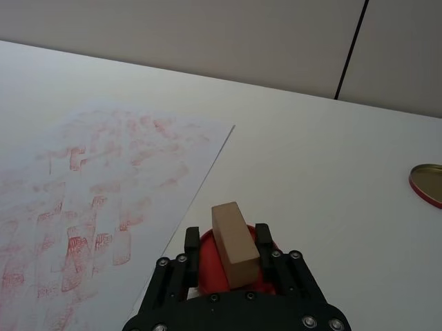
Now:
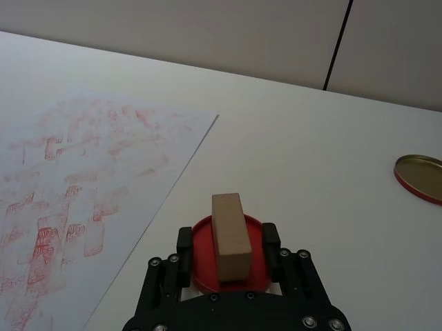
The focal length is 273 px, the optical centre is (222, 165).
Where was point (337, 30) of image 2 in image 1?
[349, 41]
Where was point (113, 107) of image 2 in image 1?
[132, 118]
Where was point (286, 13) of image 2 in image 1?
[299, 25]
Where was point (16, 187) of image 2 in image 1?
[44, 197]
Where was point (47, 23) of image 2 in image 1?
[65, 36]
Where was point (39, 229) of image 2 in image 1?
[69, 239]
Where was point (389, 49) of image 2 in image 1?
[401, 60]
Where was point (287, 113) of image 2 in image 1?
[301, 123]
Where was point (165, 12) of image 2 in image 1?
[180, 25]
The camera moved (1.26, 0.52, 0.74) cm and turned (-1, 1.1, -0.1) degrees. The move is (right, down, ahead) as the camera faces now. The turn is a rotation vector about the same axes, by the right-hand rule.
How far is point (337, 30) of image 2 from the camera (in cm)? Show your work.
In image 1: (349, 41)
Lens distortion: small
Corrected for the turn = (349, 41) rotated by (1, -1.1, 0.1) degrees = (344, 37)
Disparity in x = 344 − 337 = 7 px, too small to triangulate
Depth ≈ 34.2 cm
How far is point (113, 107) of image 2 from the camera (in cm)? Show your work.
In image 1: (132, 118)
Lens distortion: small
Corrected for the turn = (132, 118) rotated by (1, -1.1, 0.1) degrees = (126, 113)
Disparity in x = 126 − 113 = 13 px
Pixels from centre = 126 − 222 = -96 px
Depth = (focal length × move right − pixels from centre × move ahead) / disparity = (273 × 1.26 − (-96) × 0.74) / 13 = (343.98 − (-71.04)) / 13 = 415.02 / 13 = 31.9 cm
